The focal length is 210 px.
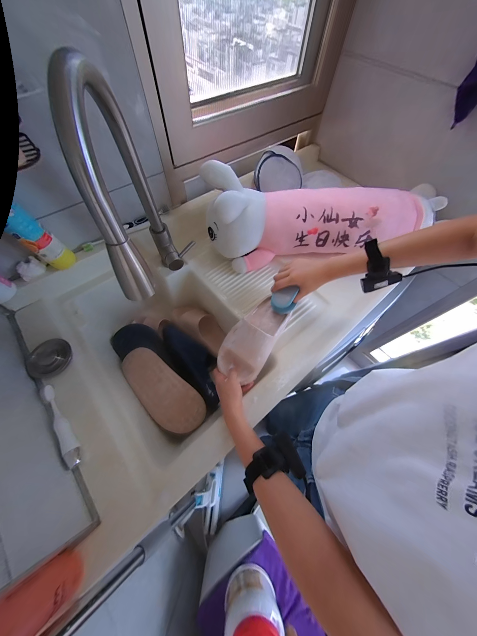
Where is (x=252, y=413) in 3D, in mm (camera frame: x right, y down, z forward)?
(29, 193, 423)

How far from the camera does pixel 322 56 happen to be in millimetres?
621

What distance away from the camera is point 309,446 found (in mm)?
384

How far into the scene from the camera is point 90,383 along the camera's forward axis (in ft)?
1.43

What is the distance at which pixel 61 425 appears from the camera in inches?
15.43

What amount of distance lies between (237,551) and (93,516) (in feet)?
2.19

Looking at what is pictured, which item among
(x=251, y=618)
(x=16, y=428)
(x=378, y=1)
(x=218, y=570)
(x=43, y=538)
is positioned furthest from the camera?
(x=218, y=570)

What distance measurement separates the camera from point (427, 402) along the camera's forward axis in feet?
0.66

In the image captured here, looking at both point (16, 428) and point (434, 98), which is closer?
point (16, 428)

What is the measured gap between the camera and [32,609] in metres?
0.25

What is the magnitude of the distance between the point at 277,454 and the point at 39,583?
35.0cm

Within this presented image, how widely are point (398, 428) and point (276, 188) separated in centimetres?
79.8

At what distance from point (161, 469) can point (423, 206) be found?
2.892 feet

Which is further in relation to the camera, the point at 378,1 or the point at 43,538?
the point at 378,1

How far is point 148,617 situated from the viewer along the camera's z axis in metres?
0.59

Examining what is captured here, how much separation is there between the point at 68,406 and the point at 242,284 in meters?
0.47

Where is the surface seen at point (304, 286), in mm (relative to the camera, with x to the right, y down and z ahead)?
(149, -71, 475)

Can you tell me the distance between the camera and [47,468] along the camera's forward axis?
33.5 cm

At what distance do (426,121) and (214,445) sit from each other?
142.3 centimetres

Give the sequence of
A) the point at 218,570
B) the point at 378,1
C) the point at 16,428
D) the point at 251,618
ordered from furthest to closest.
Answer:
1. the point at 218,570
2. the point at 378,1
3. the point at 251,618
4. the point at 16,428

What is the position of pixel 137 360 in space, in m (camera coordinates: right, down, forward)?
(-0.265, 0.112, 0.551)

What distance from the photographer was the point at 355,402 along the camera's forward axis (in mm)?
308

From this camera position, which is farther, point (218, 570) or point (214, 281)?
point (218, 570)
